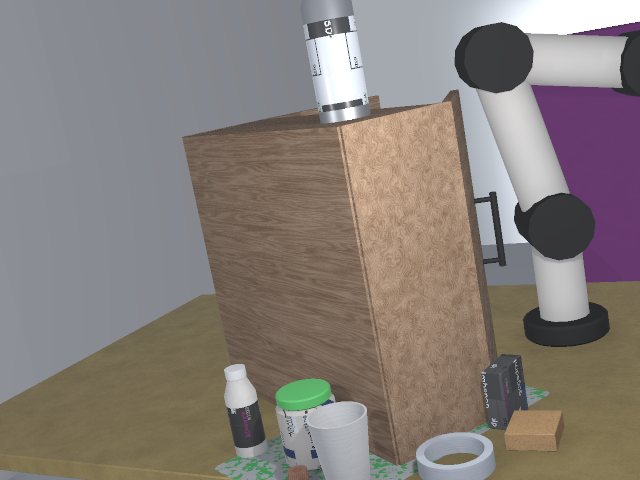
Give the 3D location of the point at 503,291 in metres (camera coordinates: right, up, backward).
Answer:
(0.381, -0.107, -1.739)

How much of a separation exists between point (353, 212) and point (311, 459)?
0.339 m

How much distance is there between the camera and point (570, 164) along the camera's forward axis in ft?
7.572

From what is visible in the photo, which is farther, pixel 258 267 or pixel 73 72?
pixel 73 72

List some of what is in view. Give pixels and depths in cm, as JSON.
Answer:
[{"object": "bottle", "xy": [244, 413], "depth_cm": 118.1}]

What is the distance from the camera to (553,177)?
1.353 metres

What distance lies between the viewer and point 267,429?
4.195 ft

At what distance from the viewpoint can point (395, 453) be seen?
1.090 metres

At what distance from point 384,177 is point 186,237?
11.820 feet

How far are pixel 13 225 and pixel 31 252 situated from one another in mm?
147

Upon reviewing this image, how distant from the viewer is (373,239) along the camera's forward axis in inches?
40.89

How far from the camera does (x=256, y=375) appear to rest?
139.9 centimetres

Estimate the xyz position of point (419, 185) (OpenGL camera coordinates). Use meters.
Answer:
(0.127, 0.070, -1.071)

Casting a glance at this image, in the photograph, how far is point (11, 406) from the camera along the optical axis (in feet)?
5.236

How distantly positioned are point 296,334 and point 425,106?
391 millimetres

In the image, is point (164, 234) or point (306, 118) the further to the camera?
point (164, 234)

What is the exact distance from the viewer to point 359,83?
108.5cm

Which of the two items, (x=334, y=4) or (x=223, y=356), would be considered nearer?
(x=334, y=4)
